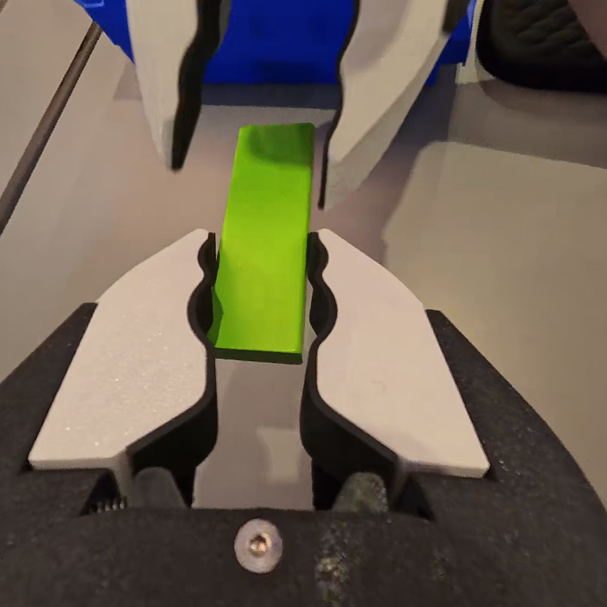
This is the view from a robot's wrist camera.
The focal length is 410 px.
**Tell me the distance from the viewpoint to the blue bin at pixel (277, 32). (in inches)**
Roughly 10.9 in from the viewpoint.

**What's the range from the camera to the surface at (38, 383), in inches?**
About 2.8 in.

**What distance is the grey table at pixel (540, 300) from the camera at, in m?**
I'd say 0.267 m.

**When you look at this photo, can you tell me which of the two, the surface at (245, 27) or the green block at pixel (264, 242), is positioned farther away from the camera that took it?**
the surface at (245, 27)

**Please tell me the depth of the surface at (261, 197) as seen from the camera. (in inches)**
The depth is 5.4 in.

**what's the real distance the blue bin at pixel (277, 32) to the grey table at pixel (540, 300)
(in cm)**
Best guess: 25.5 cm.

